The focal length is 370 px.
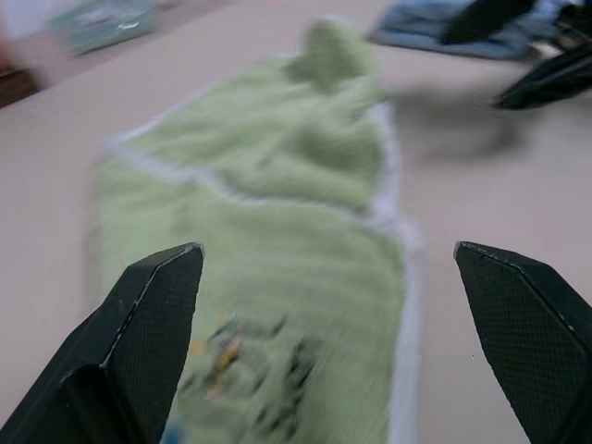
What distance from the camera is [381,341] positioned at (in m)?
0.155

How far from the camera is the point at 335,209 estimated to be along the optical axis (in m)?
0.210

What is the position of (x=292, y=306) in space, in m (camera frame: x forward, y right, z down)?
(0.167, -0.002, 0.038)

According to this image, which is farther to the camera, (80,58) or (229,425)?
(80,58)

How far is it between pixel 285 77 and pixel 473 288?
29.8 cm

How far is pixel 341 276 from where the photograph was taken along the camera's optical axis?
17.6cm

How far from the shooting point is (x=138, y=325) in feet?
0.212

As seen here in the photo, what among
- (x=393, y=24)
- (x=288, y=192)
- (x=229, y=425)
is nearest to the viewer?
(x=229, y=425)

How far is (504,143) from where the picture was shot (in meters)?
0.248

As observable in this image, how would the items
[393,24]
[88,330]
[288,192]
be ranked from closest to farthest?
[88,330], [288,192], [393,24]

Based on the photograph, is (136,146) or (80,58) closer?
(136,146)

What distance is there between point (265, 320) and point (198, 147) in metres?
0.161

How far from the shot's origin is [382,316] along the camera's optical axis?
0.162 meters

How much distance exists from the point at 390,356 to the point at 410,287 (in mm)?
37

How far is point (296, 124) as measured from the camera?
0.882ft

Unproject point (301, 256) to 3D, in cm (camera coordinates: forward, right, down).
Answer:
(18.7, 0.3, 1.7)

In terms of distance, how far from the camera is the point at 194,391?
5.69 inches

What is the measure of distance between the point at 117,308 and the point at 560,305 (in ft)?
0.258

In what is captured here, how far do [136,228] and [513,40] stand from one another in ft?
1.145

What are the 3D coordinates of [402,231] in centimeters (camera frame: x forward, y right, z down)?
(19.6, 5.7, 0.4)

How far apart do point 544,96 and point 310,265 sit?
16.2 centimetres

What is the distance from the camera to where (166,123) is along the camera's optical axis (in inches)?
11.92

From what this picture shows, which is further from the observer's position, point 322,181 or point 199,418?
point 322,181
